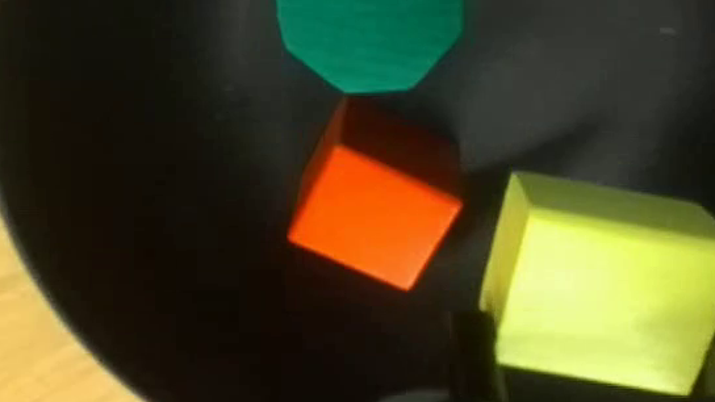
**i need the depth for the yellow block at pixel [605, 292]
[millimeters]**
Depth: 153 mm.

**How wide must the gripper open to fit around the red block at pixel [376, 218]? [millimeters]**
Somewhere near 35 mm.

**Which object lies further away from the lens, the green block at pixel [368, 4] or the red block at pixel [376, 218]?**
It would be the red block.

